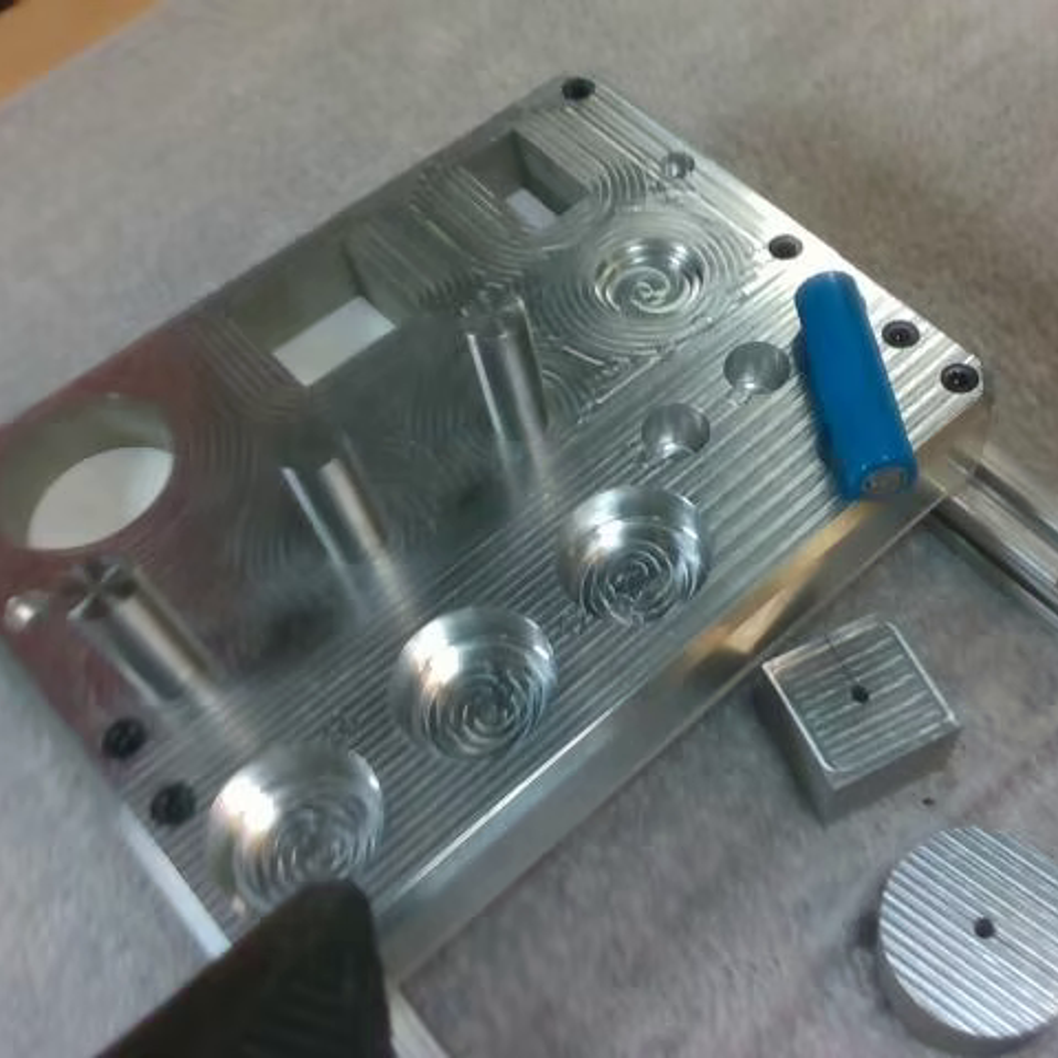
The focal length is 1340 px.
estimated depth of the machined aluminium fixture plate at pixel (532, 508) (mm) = 353
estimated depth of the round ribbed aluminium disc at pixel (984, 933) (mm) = 322
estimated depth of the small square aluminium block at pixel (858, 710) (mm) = 351
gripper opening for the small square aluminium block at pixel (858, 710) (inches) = 1.7
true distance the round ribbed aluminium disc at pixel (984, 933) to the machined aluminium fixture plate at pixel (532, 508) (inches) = 6.1
